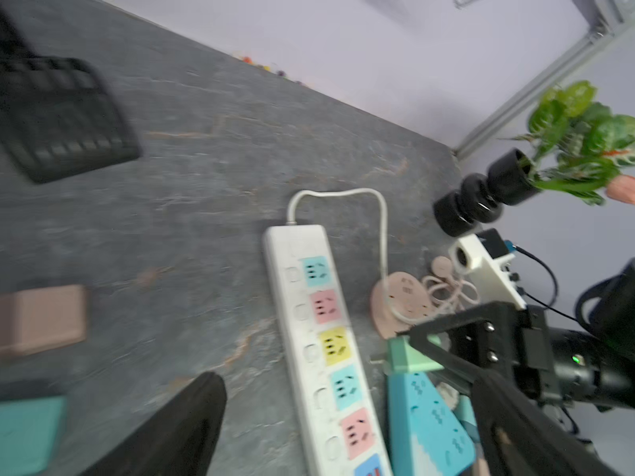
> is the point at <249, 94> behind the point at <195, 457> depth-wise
yes
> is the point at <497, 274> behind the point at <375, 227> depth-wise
no
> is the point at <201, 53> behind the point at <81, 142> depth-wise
yes
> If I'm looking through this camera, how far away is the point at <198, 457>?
It's about 9.3 cm away.
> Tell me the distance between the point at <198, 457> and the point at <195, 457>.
It's about 0.3 cm.
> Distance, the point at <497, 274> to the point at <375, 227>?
Around 23.2 cm.
